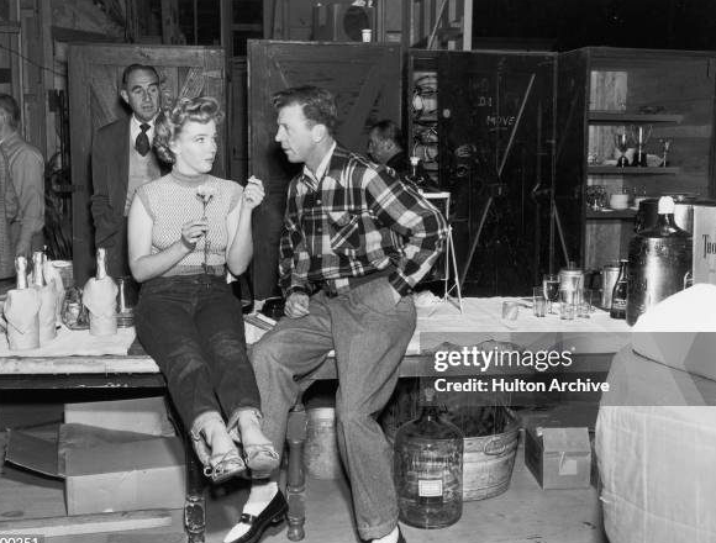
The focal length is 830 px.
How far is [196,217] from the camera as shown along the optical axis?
3.25m

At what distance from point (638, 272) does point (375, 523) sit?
1.47 meters

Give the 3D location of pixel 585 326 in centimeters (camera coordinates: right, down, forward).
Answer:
(96, 23, 350)

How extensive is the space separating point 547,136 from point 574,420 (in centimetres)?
398

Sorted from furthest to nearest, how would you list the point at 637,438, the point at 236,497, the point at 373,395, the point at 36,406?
the point at 36,406 > the point at 236,497 > the point at 373,395 > the point at 637,438

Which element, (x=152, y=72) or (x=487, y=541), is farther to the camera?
(x=152, y=72)

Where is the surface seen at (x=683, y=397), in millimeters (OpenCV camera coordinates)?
(516, 201, 1320)

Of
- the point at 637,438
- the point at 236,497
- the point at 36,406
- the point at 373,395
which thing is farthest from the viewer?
the point at 36,406

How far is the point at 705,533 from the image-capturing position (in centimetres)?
123

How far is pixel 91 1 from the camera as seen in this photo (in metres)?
10.2

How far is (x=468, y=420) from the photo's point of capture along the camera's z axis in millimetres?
3697

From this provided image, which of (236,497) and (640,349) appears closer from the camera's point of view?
(640,349)

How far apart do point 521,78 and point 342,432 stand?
5.11 m

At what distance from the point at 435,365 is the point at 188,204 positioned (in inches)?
45.4

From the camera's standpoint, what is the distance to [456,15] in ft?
24.6

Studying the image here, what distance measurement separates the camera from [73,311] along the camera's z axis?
3.42m

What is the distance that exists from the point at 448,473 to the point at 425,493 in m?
0.12

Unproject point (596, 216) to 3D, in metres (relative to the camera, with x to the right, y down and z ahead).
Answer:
(2.05, -0.47, 7.14)

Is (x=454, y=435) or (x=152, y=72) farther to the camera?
(x=152, y=72)

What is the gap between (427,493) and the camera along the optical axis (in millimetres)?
3263

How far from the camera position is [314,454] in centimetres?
381

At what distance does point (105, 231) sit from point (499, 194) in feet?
11.9

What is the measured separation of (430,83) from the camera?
7229 millimetres
